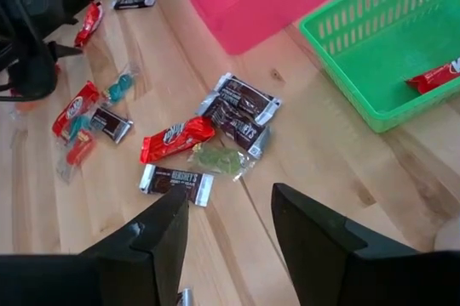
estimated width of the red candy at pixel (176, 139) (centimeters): 2.8
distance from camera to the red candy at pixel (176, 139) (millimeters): 287
